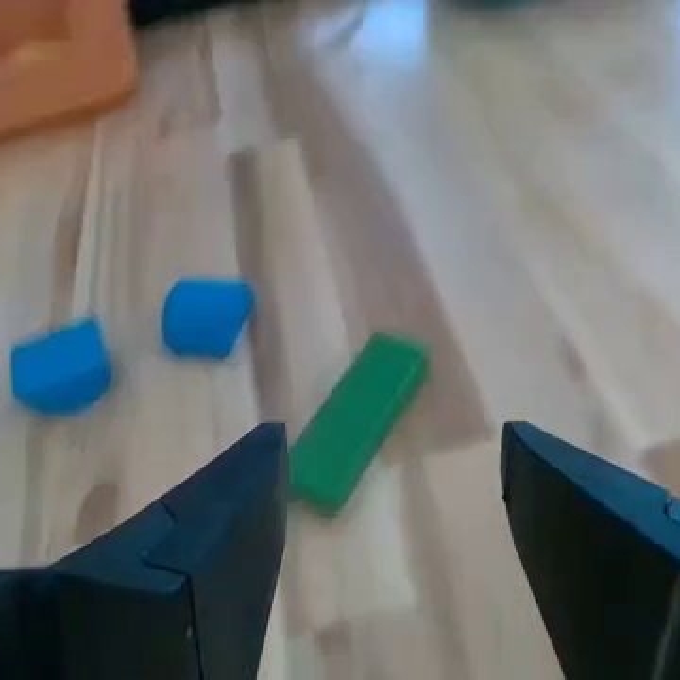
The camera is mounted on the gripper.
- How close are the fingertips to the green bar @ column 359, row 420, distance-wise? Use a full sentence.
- Distance from the claw tips to the green bar @ column 359, row 420 is estimated at 11.8 cm.
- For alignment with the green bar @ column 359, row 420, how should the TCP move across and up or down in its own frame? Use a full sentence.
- In the end effector's frame, pointing the fingers straight at the green bar @ column 359, row 420 calls for a shift of 0.5 cm left and 5.1 cm down.
